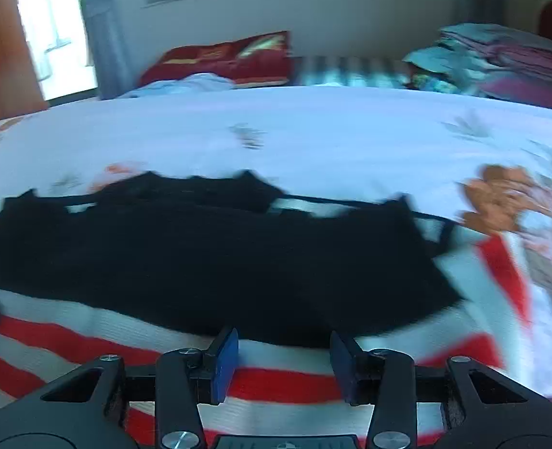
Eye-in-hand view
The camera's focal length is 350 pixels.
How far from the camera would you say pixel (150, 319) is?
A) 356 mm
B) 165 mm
B) 165 mm
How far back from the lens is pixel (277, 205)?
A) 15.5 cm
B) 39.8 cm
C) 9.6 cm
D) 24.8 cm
D) 24.8 cm
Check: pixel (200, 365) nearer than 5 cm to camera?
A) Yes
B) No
B) No
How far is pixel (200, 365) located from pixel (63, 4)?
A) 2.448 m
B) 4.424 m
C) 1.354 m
B) 4.424 m
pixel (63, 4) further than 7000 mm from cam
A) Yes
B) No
B) No
